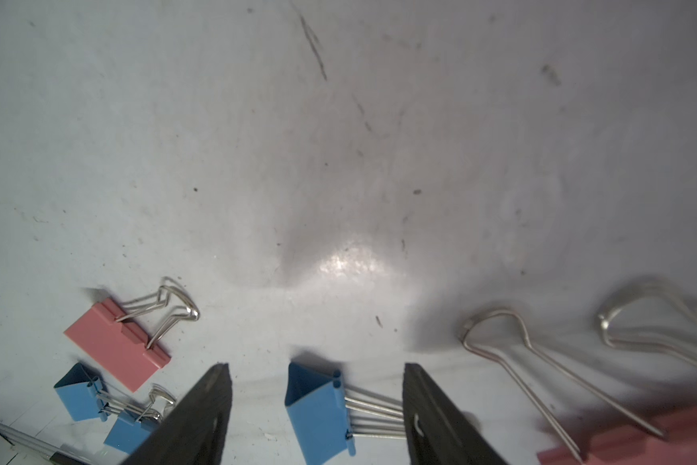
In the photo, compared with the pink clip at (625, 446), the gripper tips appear higher.
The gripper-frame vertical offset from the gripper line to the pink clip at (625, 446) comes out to 5 millimetres down.
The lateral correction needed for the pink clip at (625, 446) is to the right.
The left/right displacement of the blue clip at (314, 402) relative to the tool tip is 2 millimetres to the left.
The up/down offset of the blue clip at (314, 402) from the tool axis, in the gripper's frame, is 27 millimetres down.
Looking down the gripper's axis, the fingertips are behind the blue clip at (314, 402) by 9 millimetres.
